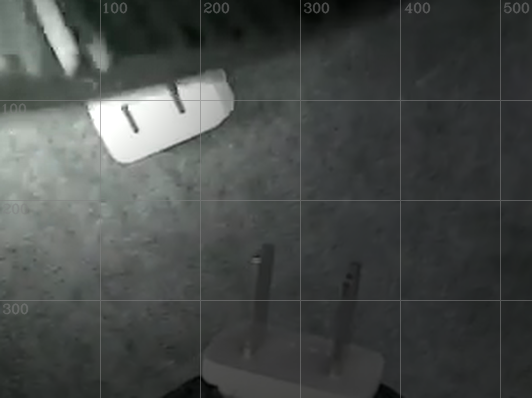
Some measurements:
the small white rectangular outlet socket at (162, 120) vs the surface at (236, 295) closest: the small white rectangular outlet socket at (162, 120)
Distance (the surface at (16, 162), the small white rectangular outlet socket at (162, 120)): 4.9 cm
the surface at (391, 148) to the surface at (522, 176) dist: 3.7 cm
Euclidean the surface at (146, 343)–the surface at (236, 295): 3.1 cm
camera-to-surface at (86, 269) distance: 23.0 cm
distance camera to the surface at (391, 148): 21.5 cm
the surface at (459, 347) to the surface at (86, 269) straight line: 11.2 cm
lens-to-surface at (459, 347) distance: 23.5 cm
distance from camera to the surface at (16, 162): 22.0 cm
